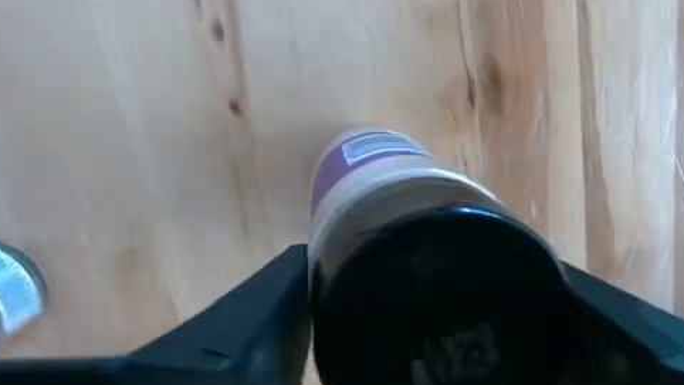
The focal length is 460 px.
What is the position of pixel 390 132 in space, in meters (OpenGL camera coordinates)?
(0.019, 0.023, -0.173)

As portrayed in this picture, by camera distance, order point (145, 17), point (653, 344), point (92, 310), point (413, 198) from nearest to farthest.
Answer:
1. point (653, 344)
2. point (413, 198)
3. point (145, 17)
4. point (92, 310)

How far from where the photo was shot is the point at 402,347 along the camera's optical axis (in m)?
0.077

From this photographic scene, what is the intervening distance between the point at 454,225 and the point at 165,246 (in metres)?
0.137

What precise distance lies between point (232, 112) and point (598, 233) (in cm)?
16.2

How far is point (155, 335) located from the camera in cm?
19.0

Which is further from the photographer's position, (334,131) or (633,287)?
(633,287)

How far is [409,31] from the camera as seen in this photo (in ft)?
0.552

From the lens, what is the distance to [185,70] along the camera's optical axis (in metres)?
0.166

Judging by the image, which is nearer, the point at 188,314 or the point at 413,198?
the point at 413,198

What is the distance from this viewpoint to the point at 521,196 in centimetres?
18.8

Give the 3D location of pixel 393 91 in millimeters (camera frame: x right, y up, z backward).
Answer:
(20, 38, -173)

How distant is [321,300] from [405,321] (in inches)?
0.56

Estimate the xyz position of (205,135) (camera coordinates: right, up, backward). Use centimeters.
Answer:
(-5.0, 2.1, -17.2)

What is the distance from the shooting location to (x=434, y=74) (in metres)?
0.173

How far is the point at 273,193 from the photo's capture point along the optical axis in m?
0.179

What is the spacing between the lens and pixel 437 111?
0.579ft

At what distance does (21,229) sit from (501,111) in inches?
7.30

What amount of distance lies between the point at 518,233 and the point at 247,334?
0.045 metres

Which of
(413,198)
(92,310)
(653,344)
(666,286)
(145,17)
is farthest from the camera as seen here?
(666,286)

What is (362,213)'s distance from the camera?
84mm

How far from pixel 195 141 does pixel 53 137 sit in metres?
0.048

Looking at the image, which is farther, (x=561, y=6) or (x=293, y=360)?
(x=561, y=6)
